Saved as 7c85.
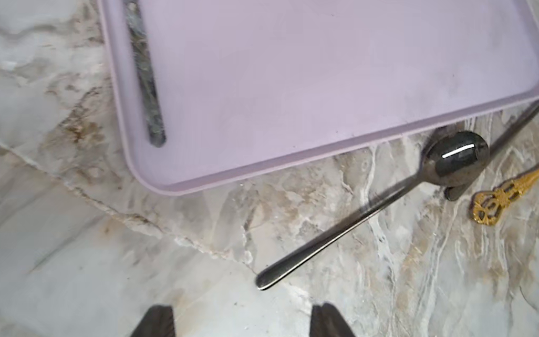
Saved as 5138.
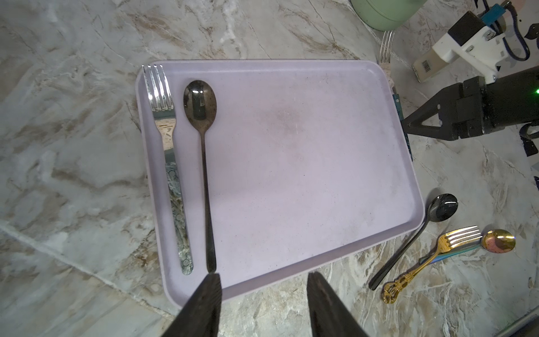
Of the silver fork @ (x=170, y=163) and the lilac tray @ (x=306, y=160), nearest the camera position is the silver fork.
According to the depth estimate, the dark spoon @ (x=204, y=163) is 8.8 inches from the camera.
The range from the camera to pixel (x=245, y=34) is 10.8 inches.
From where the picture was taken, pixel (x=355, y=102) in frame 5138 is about 12.0 inches away.
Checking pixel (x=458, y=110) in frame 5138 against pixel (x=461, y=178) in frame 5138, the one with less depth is pixel (x=458, y=110) in frame 5138.
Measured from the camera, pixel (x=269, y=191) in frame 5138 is 9.5 inches away.
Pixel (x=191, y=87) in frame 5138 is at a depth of 8.6 inches.
